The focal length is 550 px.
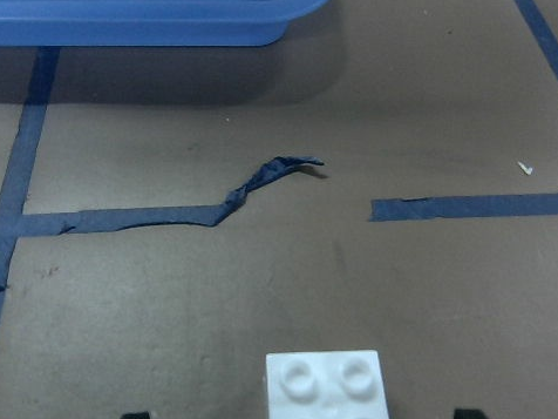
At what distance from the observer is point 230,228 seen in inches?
8.01

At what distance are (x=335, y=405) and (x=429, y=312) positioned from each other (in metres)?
0.058

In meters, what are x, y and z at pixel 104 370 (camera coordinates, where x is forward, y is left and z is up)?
(0.169, 0.055, -0.051)

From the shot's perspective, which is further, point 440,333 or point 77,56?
point 77,56

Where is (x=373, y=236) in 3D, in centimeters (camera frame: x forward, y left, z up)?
(20.5, -3.5, -1.0)

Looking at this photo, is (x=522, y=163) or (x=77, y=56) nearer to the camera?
(x=522, y=163)

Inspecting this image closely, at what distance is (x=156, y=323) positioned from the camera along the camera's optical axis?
0.179 m

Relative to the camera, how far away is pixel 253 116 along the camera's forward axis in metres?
0.238

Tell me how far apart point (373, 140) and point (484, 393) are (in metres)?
0.110

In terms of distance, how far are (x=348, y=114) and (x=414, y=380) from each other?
0.391 ft

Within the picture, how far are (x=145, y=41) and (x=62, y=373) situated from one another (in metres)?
0.147

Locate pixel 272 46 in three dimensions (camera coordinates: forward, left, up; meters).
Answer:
(0.266, 0.003, 0.078)

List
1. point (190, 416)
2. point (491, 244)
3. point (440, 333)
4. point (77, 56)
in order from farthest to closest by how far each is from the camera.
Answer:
point (77, 56) > point (491, 244) > point (440, 333) > point (190, 416)

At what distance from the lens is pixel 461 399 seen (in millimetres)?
170

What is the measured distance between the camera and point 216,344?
17.6 centimetres

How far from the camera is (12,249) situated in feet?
0.631

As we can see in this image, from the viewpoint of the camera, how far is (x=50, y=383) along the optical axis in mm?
165

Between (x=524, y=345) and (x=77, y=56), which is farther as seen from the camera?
(x=77, y=56)

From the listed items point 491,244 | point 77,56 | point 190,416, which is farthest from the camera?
point 77,56

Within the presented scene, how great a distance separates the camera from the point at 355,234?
0.205m

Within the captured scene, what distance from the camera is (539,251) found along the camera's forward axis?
20.4 centimetres

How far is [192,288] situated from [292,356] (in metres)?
0.051

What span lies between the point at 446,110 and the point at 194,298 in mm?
141
